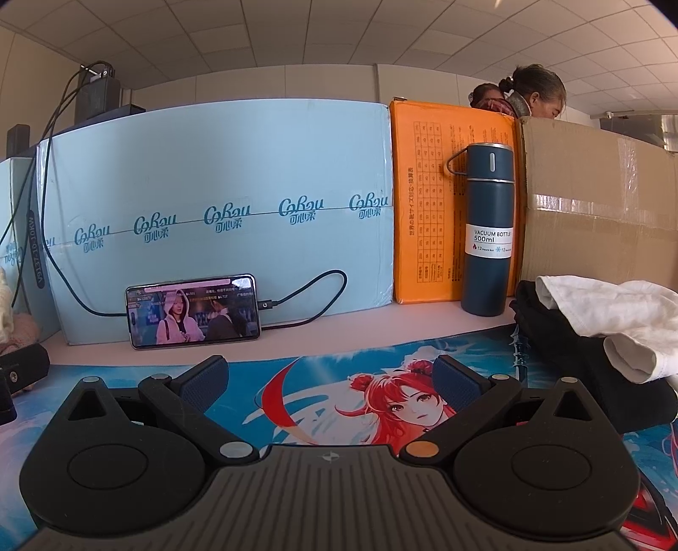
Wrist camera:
[request] Along the viewing direction, how far away is point (305, 37)? Report lengths in meters.
[reply] 2.63 m.
[request] Point (389, 533) — depth? Report lengths in meters.
[reply] 0.04 m.
[request] Need the closer of point (370, 12) and point (441, 51) to the camera.
[reply] Point (370, 12).
[request] Please compare point (462, 195) and point (200, 198) and say which is nearer to the camera.
[reply] Point (200, 198).
